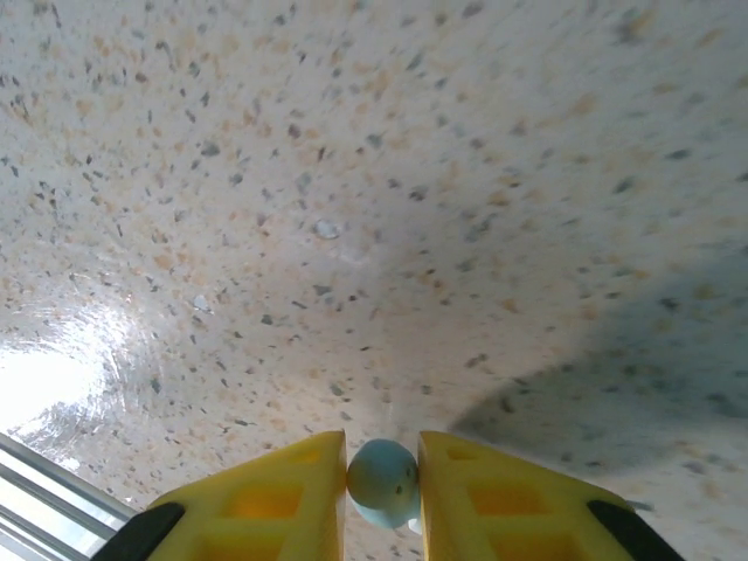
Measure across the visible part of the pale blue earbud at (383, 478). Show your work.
Actual size ≈ 1.7 cm
Edge pixels: (383, 440), (383, 527)
Apparent size = 527 − 440 = 87 px
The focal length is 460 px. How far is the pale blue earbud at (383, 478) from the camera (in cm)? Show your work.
Depth = focal length × actual size ÷ apparent size = 460 × 1.7 ÷ 87 = 9.0 cm
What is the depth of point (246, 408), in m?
0.12
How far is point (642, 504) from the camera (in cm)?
9.3
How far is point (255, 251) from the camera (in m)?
0.10
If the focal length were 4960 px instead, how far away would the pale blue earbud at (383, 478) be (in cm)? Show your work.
Depth = focal length × actual size ÷ apparent size = 4960 × 1.7 ÷ 87 = 96.9 cm
